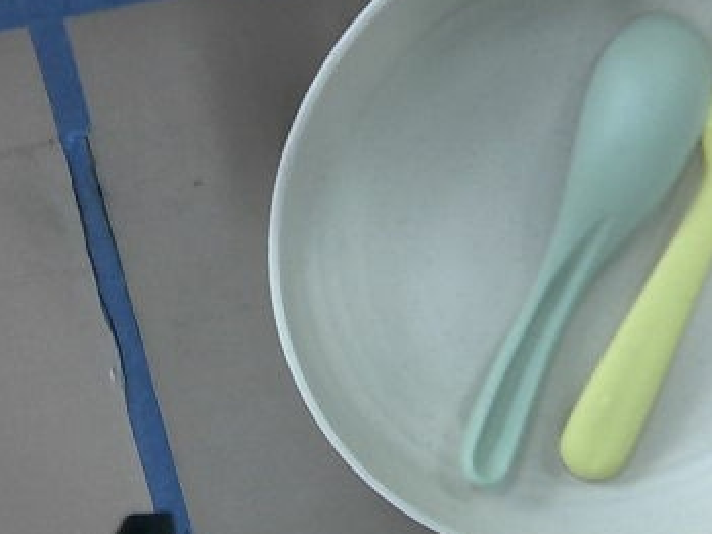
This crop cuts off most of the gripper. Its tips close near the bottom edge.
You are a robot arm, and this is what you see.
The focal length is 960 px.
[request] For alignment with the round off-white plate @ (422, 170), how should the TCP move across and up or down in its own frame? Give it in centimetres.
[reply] left 0.5 cm, up 5.0 cm
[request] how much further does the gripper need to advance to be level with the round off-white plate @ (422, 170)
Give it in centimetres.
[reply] approx. 14.0 cm
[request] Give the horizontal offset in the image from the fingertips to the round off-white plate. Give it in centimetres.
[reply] left 0.5 cm
